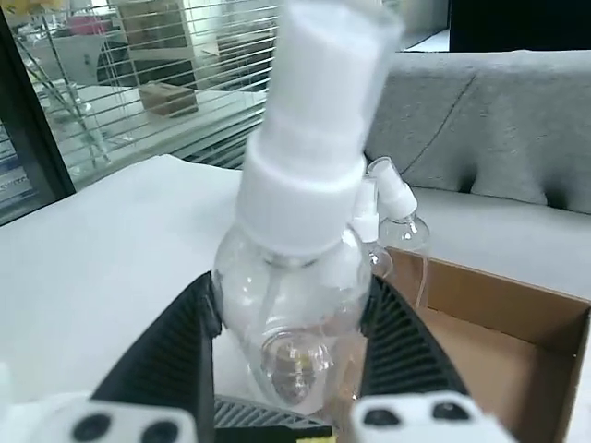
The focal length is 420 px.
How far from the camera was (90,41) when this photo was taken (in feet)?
2.204

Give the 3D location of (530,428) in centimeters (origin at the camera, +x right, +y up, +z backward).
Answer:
(14.3, -13.1, -26.4)

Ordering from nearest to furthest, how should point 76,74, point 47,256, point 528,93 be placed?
point 528,93
point 47,256
point 76,74

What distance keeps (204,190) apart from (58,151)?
0.243 meters

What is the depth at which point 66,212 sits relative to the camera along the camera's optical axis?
57.7 centimetres

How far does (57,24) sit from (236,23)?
394 millimetres

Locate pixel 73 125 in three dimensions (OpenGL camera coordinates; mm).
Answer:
(-372, 156, -672)

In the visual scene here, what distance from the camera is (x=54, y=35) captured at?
2.049 ft

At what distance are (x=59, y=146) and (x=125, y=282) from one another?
0.352 m

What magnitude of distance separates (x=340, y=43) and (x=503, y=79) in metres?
0.354

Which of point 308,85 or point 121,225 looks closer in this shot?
point 308,85

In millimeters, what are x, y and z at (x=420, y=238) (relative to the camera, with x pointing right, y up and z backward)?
(81, -12, -293)

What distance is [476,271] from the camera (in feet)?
1.062

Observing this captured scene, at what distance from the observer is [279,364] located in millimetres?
129

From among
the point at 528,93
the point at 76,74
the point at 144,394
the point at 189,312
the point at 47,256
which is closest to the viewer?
the point at 144,394

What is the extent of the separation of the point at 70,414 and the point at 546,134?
17.38 inches

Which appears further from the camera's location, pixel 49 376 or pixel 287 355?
pixel 49 376

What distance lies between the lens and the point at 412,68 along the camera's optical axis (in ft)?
1.328

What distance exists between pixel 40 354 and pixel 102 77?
510mm

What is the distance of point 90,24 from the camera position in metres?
0.666

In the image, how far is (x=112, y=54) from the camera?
2.320ft

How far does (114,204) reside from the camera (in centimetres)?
58.5
